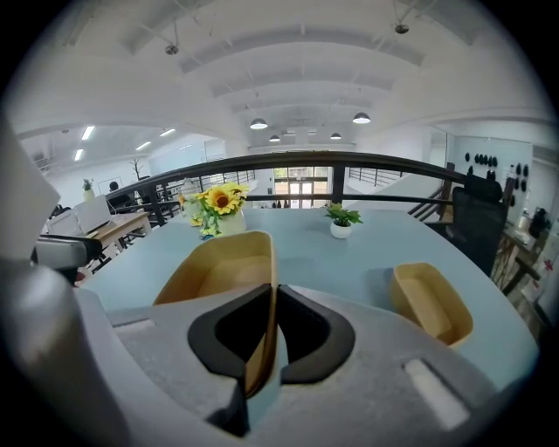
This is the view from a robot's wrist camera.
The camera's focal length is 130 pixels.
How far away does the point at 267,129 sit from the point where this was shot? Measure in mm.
5232 millimeters
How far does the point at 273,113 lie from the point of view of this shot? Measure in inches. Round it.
169 inches
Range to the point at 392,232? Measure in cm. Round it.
36 centimeters
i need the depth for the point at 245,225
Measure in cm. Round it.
45 centimeters
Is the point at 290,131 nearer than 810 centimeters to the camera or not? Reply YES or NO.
YES
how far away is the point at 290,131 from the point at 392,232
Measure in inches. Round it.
248 inches
